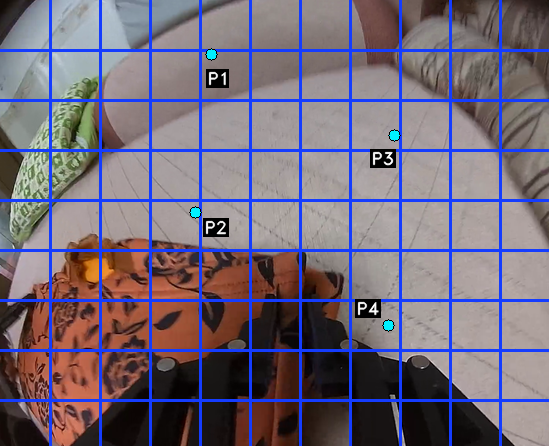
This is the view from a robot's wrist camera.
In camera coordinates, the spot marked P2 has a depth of 28 cm.
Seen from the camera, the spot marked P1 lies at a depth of 37 cm.
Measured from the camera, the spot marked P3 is 26 cm away.
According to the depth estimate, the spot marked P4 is 14 cm from the camera.
